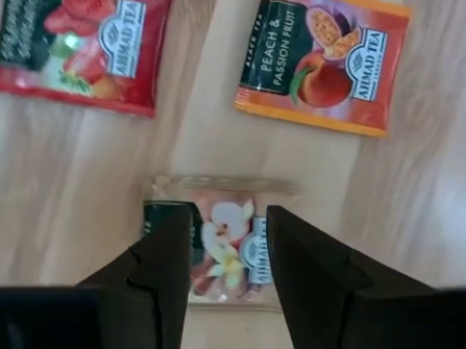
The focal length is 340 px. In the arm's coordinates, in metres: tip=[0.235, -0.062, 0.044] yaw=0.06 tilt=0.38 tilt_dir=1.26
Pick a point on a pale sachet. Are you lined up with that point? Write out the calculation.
Pale sachet: at (224, 257)
Where the gripper would land: (207, 205)
Error right in the picture ≈ 0.008 m
Error up in the picture ≈ -0.027 m
Picture right, in the arm's axes = (cos(yaw), sin(yaw)) = (cos(0.06), sin(0.06)) = (0.998, 0.060)
Picture up, in the arm's axes = (-sin(yaw), cos(yaw)) = (-0.060, 0.998)
Move = error right · picture right + error up · picture up = 0.008 · (0.998, 0.060) + (-0.027) · (-0.060, 0.998) = (0.010, -0.026) m
Target = tip + move = (0.235, -0.062) + (0.010, -0.026) = (0.245, -0.088) m
Length of the move = √(0.010² + (-0.026)²) = 0.028 m
Lined up (within 0.02 m)? 0.028 ≥ 0.02, so no
